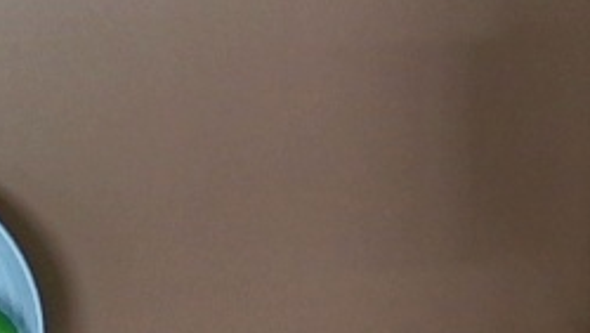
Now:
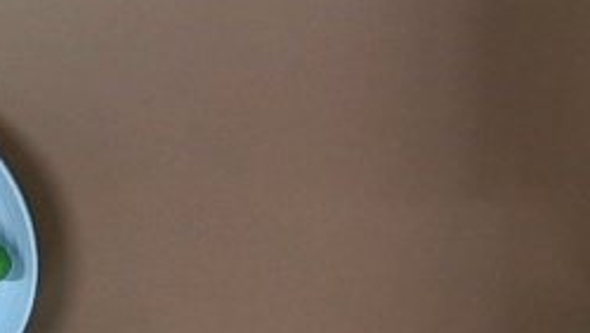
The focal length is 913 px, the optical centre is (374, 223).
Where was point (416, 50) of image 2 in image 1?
[406, 122]
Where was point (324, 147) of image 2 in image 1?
[320, 216]
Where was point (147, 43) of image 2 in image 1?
[149, 121]
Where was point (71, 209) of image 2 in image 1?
[77, 280]
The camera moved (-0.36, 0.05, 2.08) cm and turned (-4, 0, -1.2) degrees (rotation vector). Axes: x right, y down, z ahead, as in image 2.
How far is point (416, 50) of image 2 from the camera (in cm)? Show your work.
Match in image 1: (406, 122)
Lens distortion: small
With the camera's turn undone = (406, 122) rotated by (4, 0, 1.2) degrees = (409, 58)
Parallax in y = 58 − 50 = 8 px, too small to triangulate
Depth ≈ 56.3 cm
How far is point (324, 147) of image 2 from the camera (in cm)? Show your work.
Match in image 1: (320, 216)
Lens distortion: small
With the camera's turn undone = (320, 216) rotated by (4, 0, 1.2) degrees = (321, 151)
Parallax in y = 151 − 147 = 4 px, too small to triangulate
Depth ≈ 58.1 cm
